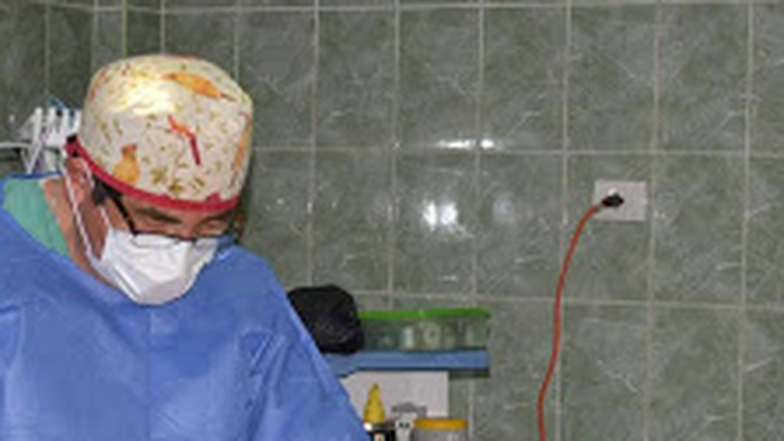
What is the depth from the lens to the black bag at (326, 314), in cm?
415.2
